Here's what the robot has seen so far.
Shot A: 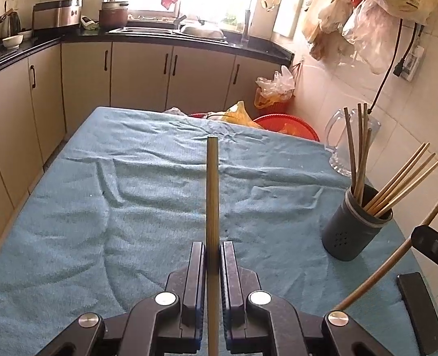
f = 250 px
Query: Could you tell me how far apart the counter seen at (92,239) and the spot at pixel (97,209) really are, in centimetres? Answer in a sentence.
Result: The actual distance between the counter seen at (92,239) and the spot at pixel (97,209) is close to 5.3 cm.
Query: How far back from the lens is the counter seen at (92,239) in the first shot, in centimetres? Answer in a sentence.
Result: The estimated depth of the counter seen at (92,239) in the first shot from the camera is 28.3 cm.
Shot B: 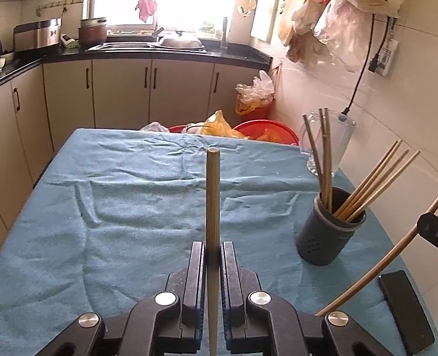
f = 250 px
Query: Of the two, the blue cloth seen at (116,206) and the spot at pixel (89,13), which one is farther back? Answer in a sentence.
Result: Comparing the blue cloth seen at (116,206) with the spot at pixel (89,13), the object at greater depth is the spot at pixel (89,13).
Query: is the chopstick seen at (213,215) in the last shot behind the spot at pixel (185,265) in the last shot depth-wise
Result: no
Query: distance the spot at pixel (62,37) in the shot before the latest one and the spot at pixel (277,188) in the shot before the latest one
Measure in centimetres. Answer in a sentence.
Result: The real-world distance between the spot at pixel (62,37) in the shot before the latest one and the spot at pixel (277,188) in the shot before the latest one is approximately 154.2 cm.
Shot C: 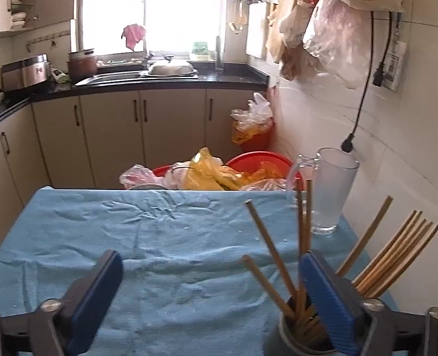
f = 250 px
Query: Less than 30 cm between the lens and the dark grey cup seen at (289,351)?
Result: yes
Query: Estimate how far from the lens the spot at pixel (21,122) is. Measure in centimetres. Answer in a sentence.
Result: The camera sees the spot at pixel (21,122) at a depth of 109.2 cm.
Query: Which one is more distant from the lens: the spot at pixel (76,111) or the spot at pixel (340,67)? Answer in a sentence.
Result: Of the spot at pixel (76,111) and the spot at pixel (340,67), the more remote from the camera is the spot at pixel (76,111).
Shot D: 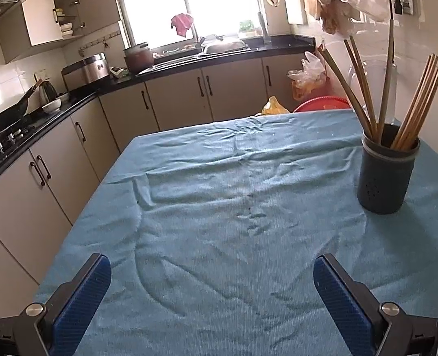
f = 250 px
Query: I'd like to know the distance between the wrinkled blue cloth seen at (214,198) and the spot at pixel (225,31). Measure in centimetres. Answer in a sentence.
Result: From the wrinkled blue cloth seen at (214,198) to the spot at pixel (225,31) it is 187.4 cm.
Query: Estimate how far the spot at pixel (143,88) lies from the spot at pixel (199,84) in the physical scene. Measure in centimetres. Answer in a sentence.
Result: The vector from the spot at pixel (199,84) to the spot at pixel (143,88) has a length of 36.4 cm.
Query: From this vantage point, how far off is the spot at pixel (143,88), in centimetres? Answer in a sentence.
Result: The range from the camera to the spot at pixel (143,88) is 148.0 cm.
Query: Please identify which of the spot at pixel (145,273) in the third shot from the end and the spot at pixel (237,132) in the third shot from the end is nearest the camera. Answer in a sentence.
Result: Between the spot at pixel (145,273) in the third shot from the end and the spot at pixel (237,132) in the third shot from the end, the one more in the foreground is the spot at pixel (145,273) in the third shot from the end.
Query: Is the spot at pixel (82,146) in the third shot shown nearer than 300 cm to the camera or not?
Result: yes
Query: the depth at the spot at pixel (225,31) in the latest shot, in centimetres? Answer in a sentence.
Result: The distance between the camera and the spot at pixel (225,31) in the latest shot comes out to 179.3 cm.
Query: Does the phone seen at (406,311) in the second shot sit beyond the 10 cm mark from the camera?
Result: yes
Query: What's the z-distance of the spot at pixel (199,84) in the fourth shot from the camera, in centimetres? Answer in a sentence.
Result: The spot at pixel (199,84) in the fourth shot has a depth from the camera of 146.7 cm.
